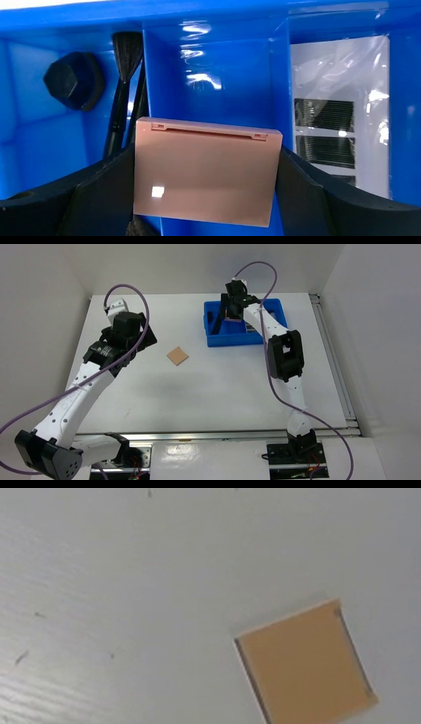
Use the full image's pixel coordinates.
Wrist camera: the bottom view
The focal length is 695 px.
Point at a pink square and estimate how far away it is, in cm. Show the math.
Pixel: (303, 673)
Edge pixels: (256, 692), (354, 653)
Apparent span = √((354 − 256)² + (692 − 653)²) = 105 px
Physical span ≈ 6.5 cm
Distance from the camera = focal length × physical span ÷ apparent span = 695 × 6.5 ÷ 105 = 43.0 cm
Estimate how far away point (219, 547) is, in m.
0.408
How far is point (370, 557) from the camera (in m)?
0.428
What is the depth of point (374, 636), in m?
0.425
